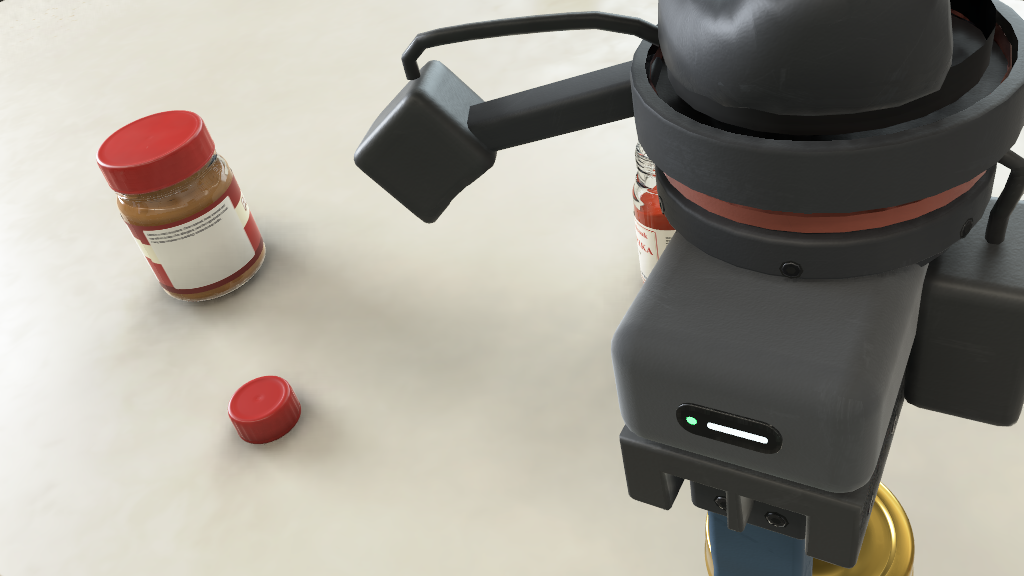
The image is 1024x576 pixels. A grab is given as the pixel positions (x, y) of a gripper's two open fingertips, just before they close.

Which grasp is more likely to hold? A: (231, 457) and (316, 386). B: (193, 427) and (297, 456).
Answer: A

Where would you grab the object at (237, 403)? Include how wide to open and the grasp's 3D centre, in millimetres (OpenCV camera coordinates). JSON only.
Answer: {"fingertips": [[220, 440], [313, 390]], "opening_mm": 60, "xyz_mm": [-144, 75, 531]}

